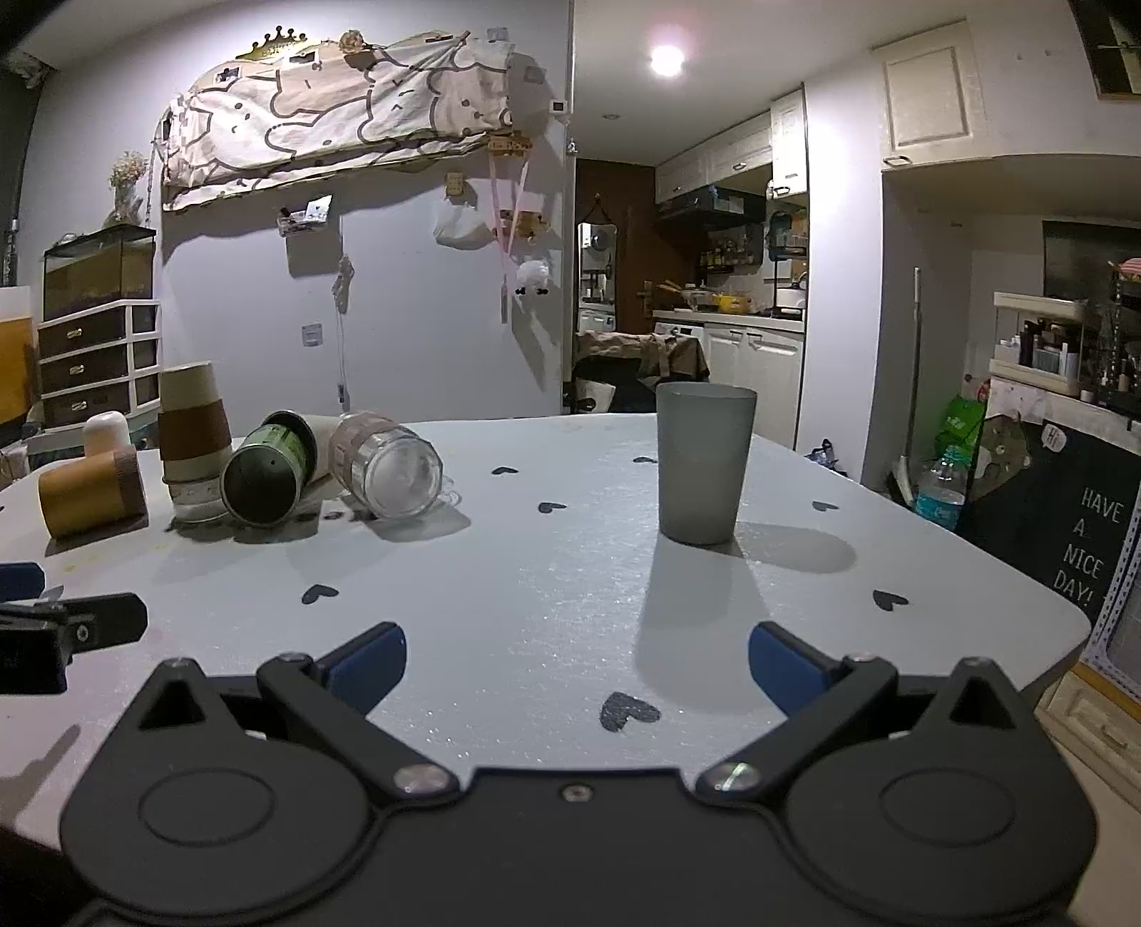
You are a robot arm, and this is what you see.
From the image, the width of the plain grey cup is estimated at 0.07 m.
The estimated depth of the plain grey cup from the camera is 0.36 m.
The estimated length of the plain grey cup is 0.13 m.
